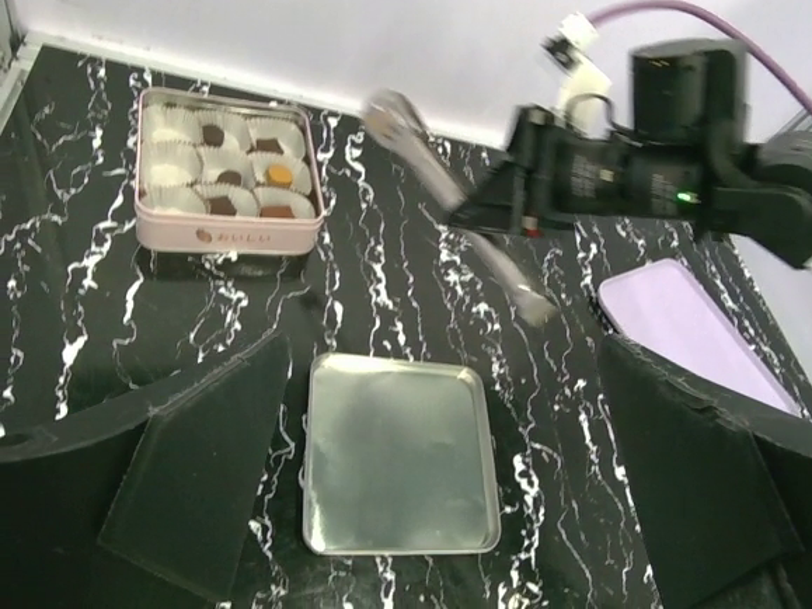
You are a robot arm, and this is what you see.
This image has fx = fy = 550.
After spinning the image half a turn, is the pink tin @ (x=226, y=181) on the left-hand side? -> No
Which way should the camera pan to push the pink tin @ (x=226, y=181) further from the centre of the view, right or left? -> Right
